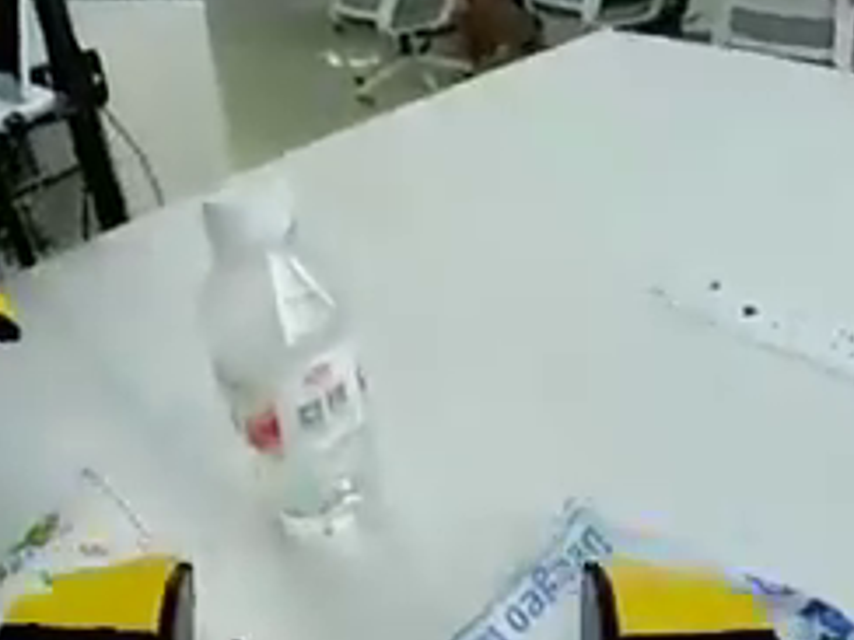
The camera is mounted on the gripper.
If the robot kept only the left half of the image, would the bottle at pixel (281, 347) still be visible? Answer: yes
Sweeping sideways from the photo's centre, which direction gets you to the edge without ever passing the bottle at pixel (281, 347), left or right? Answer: right
